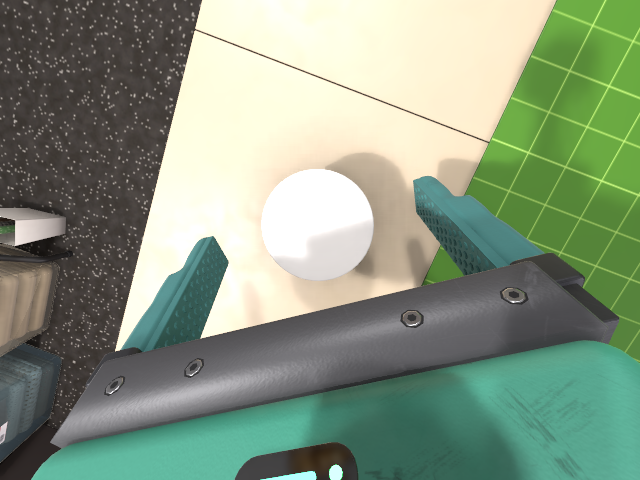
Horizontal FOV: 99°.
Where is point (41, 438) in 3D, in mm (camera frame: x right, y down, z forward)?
(-1361, 970, 1340)

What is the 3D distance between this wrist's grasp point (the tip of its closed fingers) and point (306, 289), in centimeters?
6.9

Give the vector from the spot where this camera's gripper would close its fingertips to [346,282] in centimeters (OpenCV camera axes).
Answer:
(2.3, 4.0, 4.9)

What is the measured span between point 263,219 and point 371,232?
0.188 ft

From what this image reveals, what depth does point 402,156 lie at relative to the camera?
0.183m

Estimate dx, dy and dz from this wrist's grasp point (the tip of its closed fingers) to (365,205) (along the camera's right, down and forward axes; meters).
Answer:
(0.027, -0.009, -0.011)

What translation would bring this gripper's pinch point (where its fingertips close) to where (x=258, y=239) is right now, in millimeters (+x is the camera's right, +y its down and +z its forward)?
(-42, 9, 47)

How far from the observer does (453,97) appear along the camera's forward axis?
17.5 cm

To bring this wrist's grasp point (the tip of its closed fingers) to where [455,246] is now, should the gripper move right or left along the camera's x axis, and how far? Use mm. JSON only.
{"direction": "right", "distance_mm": 56}

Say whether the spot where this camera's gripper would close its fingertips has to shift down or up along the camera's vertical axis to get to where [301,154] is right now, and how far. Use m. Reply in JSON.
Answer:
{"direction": "up", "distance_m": 0.049}

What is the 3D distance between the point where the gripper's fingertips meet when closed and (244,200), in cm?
6.9

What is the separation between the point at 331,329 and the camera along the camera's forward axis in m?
0.061

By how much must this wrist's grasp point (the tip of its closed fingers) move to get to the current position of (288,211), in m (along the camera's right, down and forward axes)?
(-0.013, -0.006, -0.008)

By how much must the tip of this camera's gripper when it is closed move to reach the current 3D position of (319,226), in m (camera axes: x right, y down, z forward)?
(0.003, 0.002, -0.008)

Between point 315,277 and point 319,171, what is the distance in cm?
5.6

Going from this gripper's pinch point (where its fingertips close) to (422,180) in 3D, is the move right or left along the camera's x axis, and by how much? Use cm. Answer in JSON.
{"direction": "right", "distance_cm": 5.4}

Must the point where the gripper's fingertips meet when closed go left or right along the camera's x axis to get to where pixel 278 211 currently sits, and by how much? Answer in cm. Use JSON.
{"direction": "left", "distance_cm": 1.9}

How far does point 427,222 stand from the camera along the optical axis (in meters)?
0.134

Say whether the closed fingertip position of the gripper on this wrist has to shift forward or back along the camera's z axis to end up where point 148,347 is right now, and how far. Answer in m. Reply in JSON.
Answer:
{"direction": "back", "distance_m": 0.060}

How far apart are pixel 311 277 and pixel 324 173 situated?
0.056 metres
